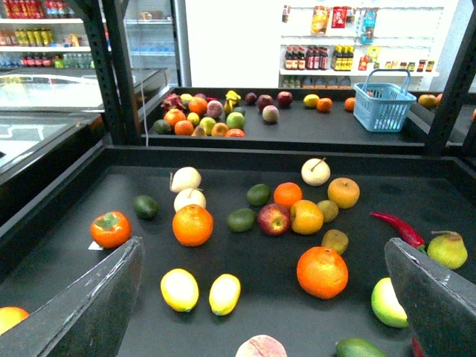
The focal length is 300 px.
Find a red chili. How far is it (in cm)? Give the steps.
Position in the image: (401, 227)
Edges: (379, 212), (423, 245)
Span in pixels = sqrt((423 - 379)^2 + (245 - 212)^2) = 55 px
Physical span: about 14.2 cm
Depth = focal length * physical span / span in pixels = 300 * 14.2 / 55 = 77.5 cm
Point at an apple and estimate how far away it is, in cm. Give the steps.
Position in the image: (274, 219)
Edges: (257, 219), (289, 219)
Span in pixels = 289 - 257 = 32 px
Physical span: about 7.9 cm
Depth = focal length * physical span / span in pixels = 300 * 7.9 / 32 = 74.1 cm
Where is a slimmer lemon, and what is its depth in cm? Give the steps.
Position in the image: (224, 294)
Edges: (220, 315), (229, 274)
Span in pixels = sqrt((229 - 220)^2 + (315 - 274)^2) = 42 px
Physical span: about 7.7 cm
Depth = focal length * physical span / span in pixels = 300 * 7.7 / 42 = 55.0 cm
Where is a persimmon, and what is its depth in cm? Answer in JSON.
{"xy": [110, 230], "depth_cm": 67.9}
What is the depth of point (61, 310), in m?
0.067
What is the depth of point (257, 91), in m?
1.845
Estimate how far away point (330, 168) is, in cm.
102.0
